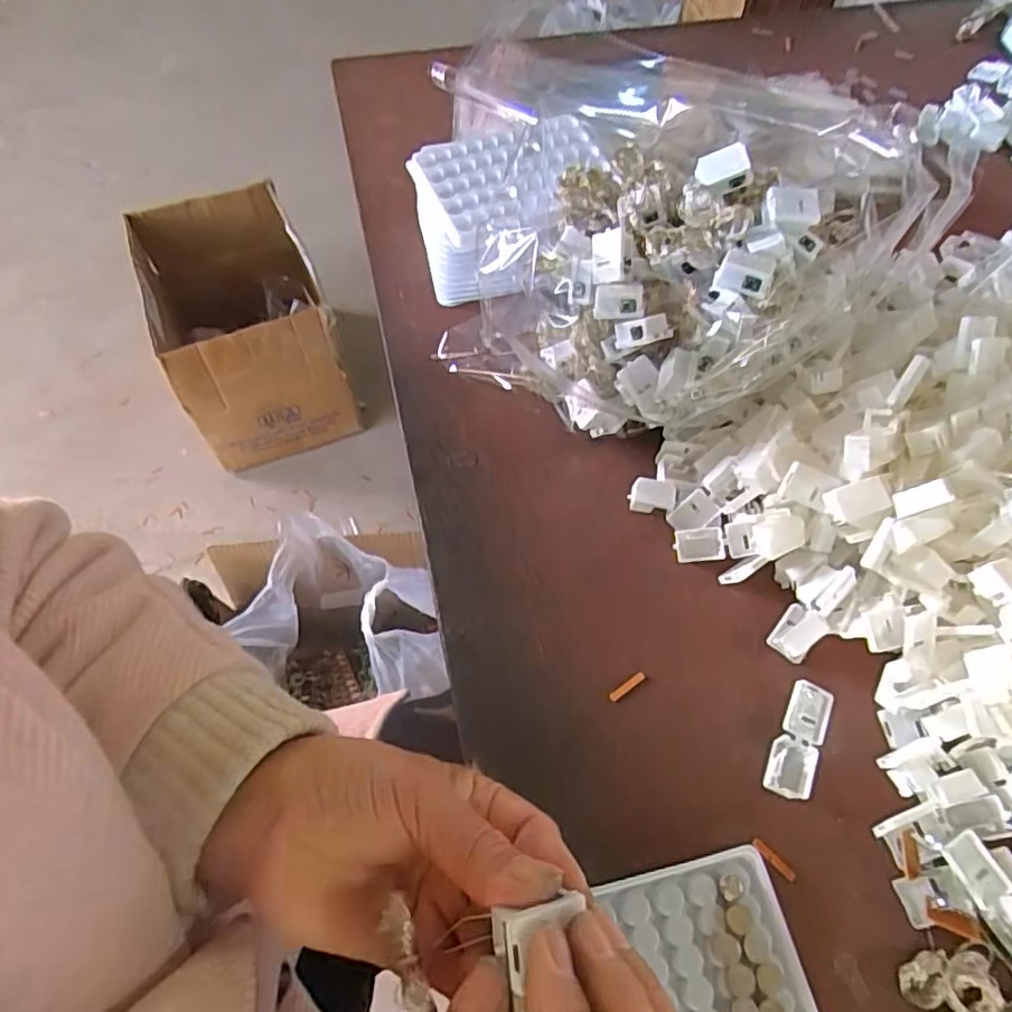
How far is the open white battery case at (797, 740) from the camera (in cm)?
32.4
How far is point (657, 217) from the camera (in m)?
0.335
